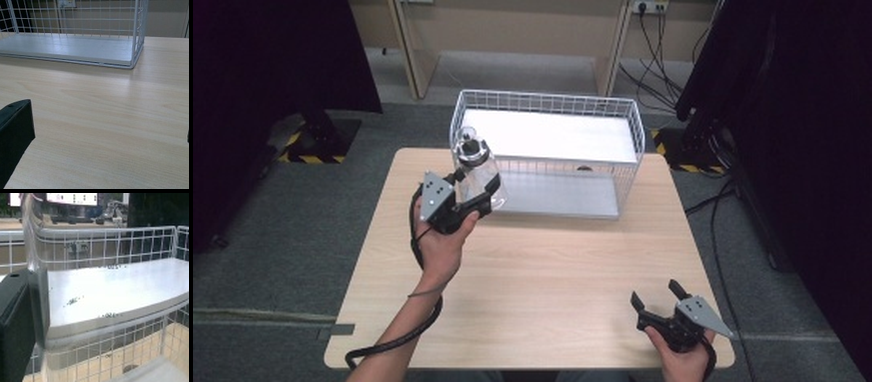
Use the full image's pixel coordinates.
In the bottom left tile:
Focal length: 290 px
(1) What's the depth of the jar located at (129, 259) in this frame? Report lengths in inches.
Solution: 2.6 in
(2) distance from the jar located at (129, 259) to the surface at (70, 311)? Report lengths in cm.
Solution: 2.0 cm
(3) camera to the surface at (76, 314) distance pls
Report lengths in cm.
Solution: 7.3 cm
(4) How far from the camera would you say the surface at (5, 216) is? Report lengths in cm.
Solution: 199.3 cm
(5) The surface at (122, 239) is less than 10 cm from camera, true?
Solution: Yes
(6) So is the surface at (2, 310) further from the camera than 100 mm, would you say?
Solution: No
